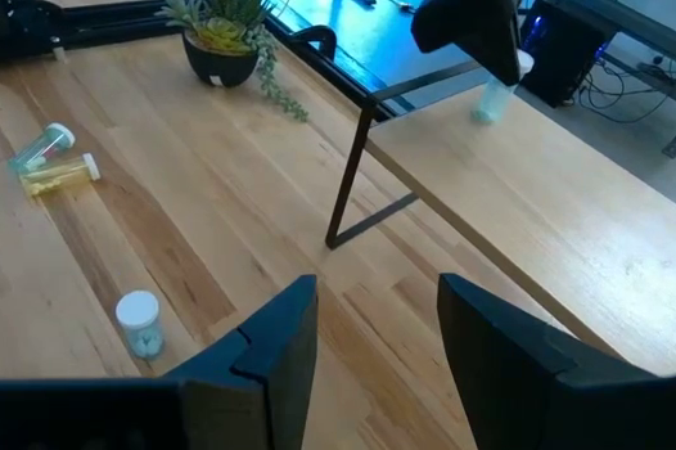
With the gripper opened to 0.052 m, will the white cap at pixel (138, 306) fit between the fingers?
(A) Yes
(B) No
(A) Yes
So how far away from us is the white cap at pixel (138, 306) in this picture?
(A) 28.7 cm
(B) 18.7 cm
(A) 28.7 cm
